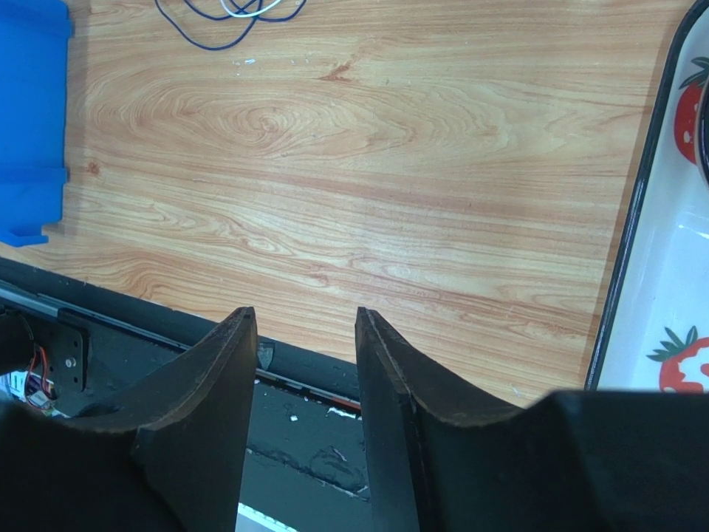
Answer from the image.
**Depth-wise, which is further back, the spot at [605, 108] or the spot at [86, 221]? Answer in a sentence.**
The spot at [86, 221] lies farther out.

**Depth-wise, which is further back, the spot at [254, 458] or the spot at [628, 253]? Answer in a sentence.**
The spot at [254, 458] lies farther out.

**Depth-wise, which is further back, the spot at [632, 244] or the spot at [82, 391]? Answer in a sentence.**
The spot at [82, 391] lies farther out.

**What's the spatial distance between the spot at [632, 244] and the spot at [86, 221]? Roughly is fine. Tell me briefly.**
About 45 centimetres apart.

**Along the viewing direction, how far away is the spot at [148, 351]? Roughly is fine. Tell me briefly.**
Roughly 44 centimetres from the viewpoint.

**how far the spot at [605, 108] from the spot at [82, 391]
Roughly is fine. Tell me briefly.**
Just about 51 centimetres.

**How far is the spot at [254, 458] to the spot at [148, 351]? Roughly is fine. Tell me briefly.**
14 centimetres

